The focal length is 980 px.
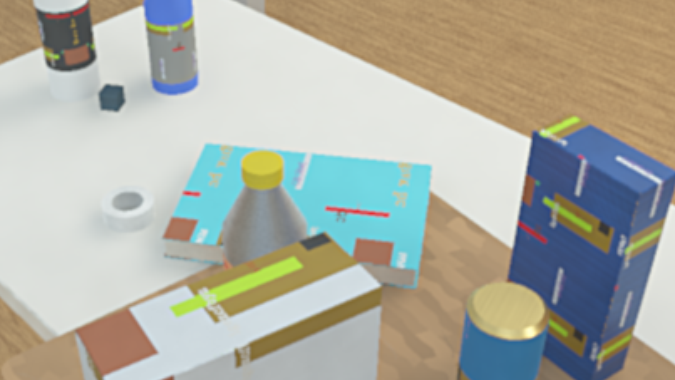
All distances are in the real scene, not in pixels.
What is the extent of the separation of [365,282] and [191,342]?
0.11m

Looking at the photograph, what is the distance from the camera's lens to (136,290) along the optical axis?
0.86m

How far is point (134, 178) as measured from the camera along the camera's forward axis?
993 millimetres

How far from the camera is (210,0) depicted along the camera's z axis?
4.326 ft

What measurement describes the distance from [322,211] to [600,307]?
0.916 feet

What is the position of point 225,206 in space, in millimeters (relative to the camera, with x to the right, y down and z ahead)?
(-106, 16, 917)

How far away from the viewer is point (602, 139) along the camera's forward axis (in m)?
0.71

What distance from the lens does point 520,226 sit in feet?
2.53

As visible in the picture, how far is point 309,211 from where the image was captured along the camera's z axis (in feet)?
3.00

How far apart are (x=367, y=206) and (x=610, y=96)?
1.60m

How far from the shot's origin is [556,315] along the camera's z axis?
0.78 m

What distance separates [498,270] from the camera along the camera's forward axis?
2.918 feet

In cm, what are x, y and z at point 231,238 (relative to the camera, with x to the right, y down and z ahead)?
(-7.6, 3.5, 69.9)
